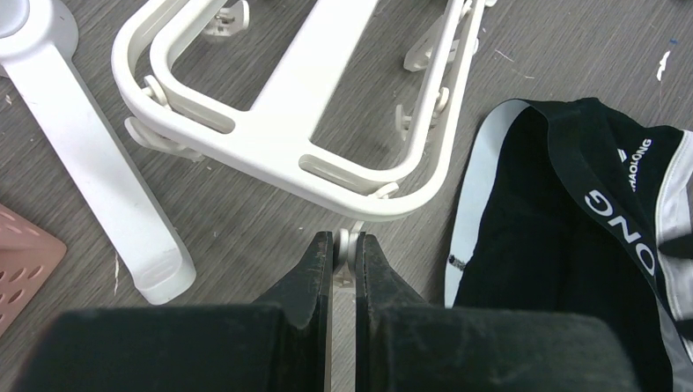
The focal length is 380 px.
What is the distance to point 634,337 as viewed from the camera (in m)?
0.269

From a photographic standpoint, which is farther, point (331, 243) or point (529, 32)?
point (529, 32)

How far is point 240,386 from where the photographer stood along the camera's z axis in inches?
1.18

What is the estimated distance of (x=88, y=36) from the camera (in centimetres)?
24.0

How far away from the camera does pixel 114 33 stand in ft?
0.797

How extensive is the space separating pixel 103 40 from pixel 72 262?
0.141 meters

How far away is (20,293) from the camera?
0.653 ft

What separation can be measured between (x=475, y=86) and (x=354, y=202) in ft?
0.655

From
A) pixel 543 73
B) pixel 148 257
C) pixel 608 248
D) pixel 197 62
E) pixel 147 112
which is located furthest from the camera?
pixel 543 73

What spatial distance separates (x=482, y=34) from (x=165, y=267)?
0.905 feet

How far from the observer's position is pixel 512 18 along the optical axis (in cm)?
30.0

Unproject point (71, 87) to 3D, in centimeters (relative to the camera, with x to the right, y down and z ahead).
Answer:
(-15.7, -6.2, 21.6)

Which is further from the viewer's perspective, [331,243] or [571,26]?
[571,26]

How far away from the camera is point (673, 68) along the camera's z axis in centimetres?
32.4

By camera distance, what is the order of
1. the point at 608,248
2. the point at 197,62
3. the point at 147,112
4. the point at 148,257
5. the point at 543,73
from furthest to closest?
the point at 543,73 > the point at 608,248 > the point at 197,62 > the point at 148,257 > the point at 147,112

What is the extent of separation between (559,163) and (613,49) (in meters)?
0.142

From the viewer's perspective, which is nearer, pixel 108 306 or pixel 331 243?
pixel 331 243

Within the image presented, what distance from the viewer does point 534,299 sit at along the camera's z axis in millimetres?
267

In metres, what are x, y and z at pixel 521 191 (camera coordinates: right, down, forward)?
(0.127, -0.003, 0.275)

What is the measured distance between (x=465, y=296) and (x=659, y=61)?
0.880 ft

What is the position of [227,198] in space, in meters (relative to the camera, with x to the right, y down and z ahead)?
(-0.076, 0.002, 0.243)

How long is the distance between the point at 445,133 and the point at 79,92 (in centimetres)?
20.5

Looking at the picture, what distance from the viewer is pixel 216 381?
30 millimetres
